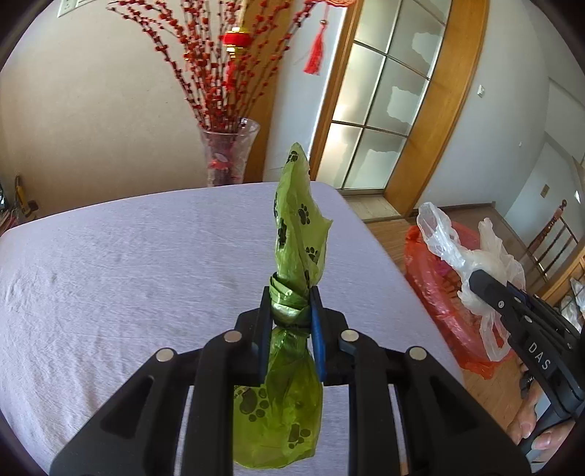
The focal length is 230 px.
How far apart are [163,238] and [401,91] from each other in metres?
1.570

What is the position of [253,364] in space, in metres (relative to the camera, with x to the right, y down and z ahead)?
(-0.012, 0.041, 0.066)

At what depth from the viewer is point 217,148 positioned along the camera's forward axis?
420 mm

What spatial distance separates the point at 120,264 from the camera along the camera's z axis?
193mm

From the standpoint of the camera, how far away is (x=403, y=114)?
125.1 centimetres

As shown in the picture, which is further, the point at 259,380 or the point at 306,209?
the point at 306,209

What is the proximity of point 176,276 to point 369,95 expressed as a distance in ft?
4.551

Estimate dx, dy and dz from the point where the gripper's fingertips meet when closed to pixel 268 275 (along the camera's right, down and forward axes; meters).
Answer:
(-0.023, 0.002, 0.097)

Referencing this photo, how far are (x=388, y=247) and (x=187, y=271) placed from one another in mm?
1359

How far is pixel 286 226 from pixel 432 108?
5.533ft

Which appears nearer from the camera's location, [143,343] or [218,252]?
[143,343]

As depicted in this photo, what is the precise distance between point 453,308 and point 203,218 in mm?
338

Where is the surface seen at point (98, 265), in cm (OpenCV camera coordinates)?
(-21.8, 2.9, 18.3)

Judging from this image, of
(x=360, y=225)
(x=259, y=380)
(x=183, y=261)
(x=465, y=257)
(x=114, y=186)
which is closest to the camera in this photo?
(x=259, y=380)

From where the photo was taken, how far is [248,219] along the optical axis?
280mm

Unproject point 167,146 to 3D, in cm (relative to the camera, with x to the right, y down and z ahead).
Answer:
(-44.8, -33.7, 67.6)

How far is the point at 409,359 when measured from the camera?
0.061 m

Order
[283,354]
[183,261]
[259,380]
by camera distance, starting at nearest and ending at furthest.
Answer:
[259,380] → [283,354] → [183,261]

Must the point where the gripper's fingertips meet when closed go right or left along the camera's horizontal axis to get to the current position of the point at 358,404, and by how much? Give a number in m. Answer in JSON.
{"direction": "right", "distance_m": 0.018}

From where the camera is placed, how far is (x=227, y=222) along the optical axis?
26.9 cm

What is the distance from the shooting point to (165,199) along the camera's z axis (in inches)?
11.00

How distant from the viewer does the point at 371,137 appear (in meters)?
1.337

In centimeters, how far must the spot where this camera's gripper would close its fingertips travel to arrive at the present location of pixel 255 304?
8.2

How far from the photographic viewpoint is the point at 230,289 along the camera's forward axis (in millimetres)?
207

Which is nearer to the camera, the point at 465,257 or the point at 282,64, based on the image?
the point at 465,257

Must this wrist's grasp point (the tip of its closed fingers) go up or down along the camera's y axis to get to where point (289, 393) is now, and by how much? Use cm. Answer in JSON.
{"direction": "down", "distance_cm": 3.5}

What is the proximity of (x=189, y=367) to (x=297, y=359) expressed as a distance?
54 mm
